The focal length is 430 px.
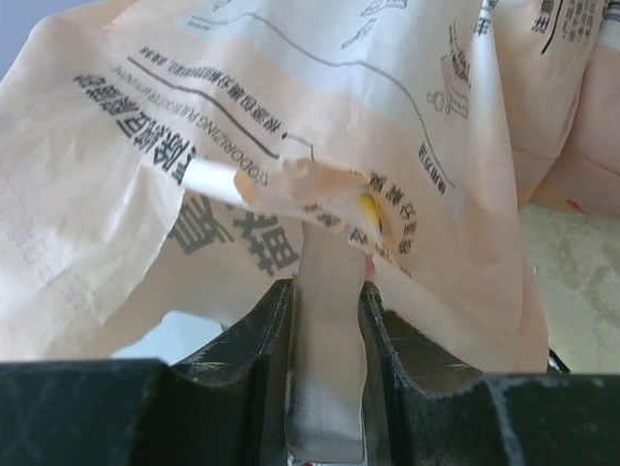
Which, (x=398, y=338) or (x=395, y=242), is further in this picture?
(x=395, y=242)

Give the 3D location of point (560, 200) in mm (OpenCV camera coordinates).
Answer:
(97, -13, 159)

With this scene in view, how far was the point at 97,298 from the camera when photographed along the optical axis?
0.404ft

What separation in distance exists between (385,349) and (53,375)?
64mm

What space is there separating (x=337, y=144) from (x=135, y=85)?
0.318 ft

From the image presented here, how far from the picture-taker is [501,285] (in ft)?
0.459

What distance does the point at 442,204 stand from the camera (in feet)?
0.451

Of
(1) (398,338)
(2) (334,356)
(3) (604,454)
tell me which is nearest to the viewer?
(3) (604,454)

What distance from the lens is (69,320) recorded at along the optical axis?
12.0 cm

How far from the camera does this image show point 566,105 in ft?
0.415

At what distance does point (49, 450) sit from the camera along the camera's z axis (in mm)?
31

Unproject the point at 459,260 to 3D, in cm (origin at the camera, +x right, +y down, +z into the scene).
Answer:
(5.0, 0.9, 13.9)

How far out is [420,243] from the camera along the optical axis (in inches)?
5.24

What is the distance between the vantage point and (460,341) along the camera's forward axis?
0.438 feet

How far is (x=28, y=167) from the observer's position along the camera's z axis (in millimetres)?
145

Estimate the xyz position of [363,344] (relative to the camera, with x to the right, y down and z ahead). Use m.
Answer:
(0.015, 0.032, 0.119)

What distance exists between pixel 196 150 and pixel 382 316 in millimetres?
73

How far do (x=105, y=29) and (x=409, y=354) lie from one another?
0.655 ft

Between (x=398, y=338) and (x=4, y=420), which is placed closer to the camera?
(x=4, y=420)

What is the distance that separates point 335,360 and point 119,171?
0.093 m

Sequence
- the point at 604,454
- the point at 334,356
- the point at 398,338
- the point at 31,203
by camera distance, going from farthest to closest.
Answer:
the point at 31,203 > the point at 334,356 > the point at 398,338 > the point at 604,454

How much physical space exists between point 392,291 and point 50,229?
106mm

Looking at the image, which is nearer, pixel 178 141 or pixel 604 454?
pixel 604 454
